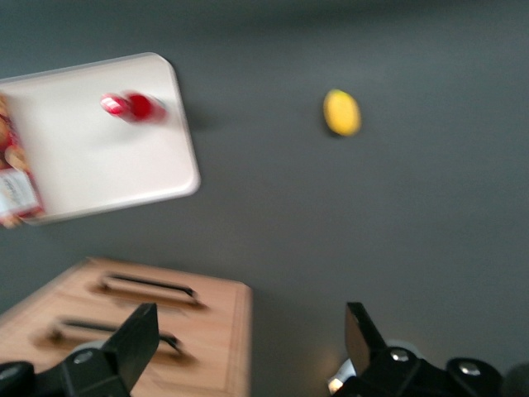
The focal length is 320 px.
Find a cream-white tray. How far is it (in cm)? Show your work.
Location: (96, 161)
Edge pixels: (25, 151), (185, 119)
Apparent span = √((185 − 25)² + (151 − 119)²) = 163 px
True span ≈ 31.0 cm
Distance from the camera = focal length × true span ÷ apparent span = 320 × 31.0 ÷ 163 = 60.9 cm
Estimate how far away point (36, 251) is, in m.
0.643
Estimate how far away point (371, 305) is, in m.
0.710
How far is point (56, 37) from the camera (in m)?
0.571
